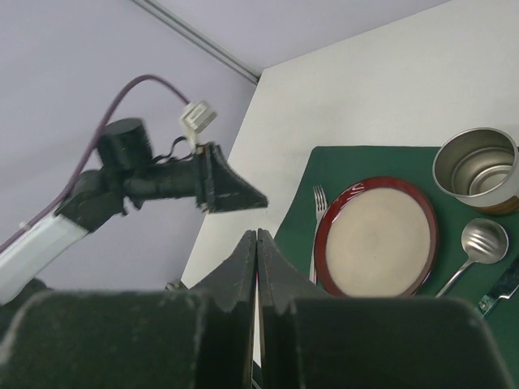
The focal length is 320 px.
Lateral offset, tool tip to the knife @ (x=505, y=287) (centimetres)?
Close to 25.9 centimetres right.
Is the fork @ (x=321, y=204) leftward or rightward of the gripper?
I'd say right.
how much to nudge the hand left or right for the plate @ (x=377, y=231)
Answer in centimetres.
Just about 17.3 centimetres right.
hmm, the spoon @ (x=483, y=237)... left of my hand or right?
Should be right.
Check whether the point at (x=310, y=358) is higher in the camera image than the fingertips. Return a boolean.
False.
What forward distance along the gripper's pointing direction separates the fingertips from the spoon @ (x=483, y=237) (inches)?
4.1 inches along the approach axis.
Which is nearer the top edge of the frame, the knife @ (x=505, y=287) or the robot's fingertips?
The robot's fingertips are nearer the top of the frame than the knife @ (x=505, y=287).
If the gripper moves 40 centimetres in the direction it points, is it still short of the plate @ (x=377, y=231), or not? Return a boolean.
False
